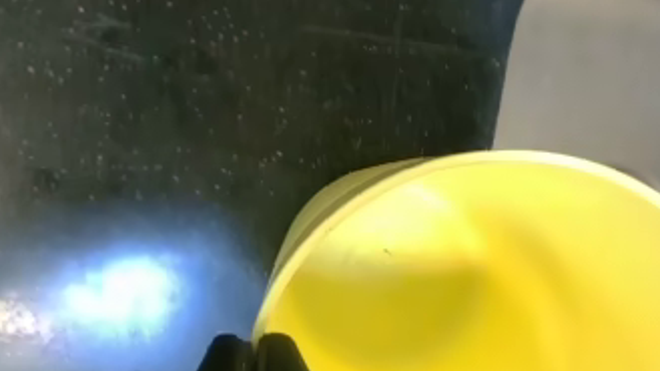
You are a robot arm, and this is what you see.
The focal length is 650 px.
### How far does the yellow cup at <532, 347> lie from the point of view of this shot? Tell me briefly.
The camera sees the yellow cup at <532, 347> at a depth of 6.4 in.

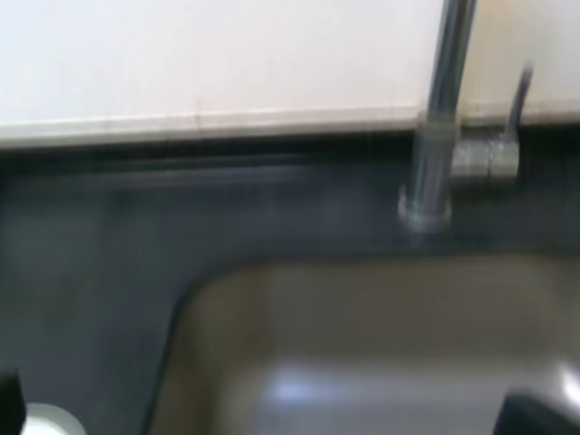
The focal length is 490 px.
### How far does the surface at <133, 94> lie from the point of view of this shot? Tell me briefly.
The camera sees the surface at <133, 94> at a depth of 20.4 in.

